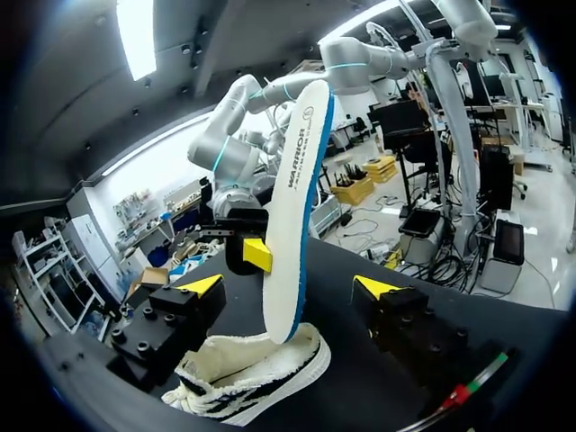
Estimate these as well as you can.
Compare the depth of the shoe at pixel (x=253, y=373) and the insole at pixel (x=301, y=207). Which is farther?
the shoe
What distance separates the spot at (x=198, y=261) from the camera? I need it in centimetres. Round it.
109 centimetres
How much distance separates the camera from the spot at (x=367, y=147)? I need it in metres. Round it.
4.78 metres
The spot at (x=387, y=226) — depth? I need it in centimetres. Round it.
161 centimetres
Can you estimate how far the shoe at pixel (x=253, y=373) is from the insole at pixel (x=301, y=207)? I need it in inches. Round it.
10 inches
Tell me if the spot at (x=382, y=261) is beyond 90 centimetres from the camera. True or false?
true
